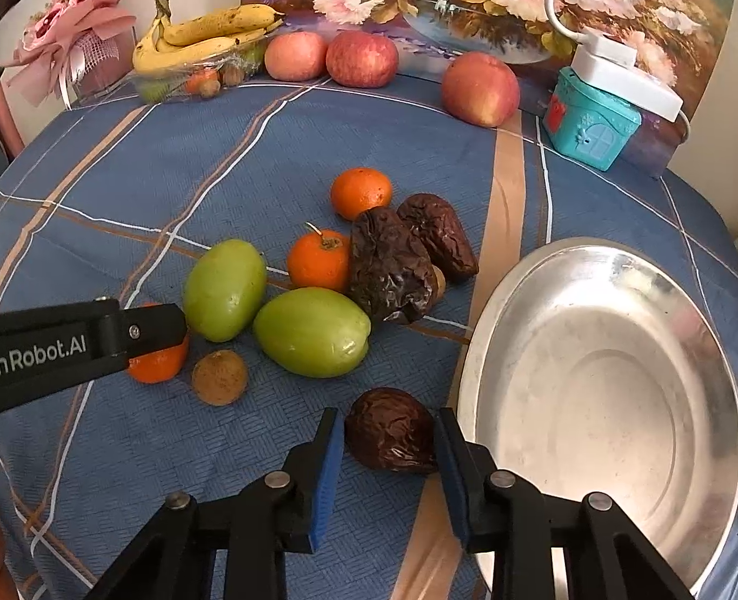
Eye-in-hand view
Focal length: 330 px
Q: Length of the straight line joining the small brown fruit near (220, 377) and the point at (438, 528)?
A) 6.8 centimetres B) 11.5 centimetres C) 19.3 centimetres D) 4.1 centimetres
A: B
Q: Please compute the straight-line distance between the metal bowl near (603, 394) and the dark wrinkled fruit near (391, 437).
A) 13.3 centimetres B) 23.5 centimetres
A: A
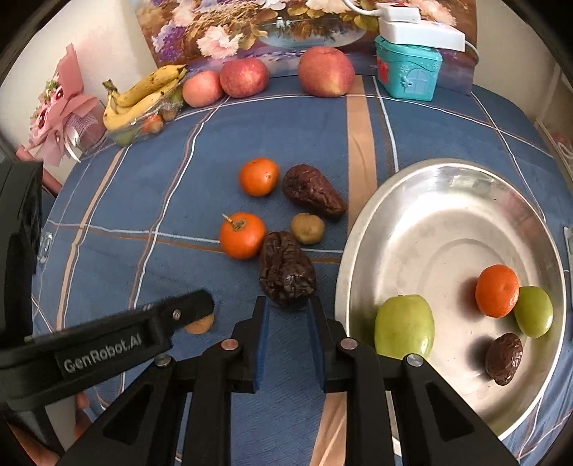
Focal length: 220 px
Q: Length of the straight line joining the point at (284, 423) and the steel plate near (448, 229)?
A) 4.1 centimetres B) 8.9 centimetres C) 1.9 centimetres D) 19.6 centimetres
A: D
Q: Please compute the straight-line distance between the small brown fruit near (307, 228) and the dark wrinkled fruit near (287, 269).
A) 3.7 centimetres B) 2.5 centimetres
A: A
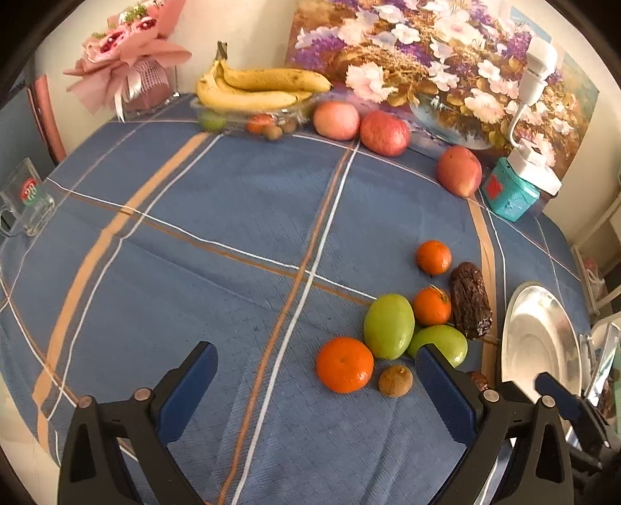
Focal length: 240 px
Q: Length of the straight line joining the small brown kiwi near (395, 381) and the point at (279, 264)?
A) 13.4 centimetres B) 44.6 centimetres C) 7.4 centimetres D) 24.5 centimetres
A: A
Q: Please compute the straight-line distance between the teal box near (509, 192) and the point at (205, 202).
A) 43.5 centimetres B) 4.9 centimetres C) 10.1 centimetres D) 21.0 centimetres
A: A
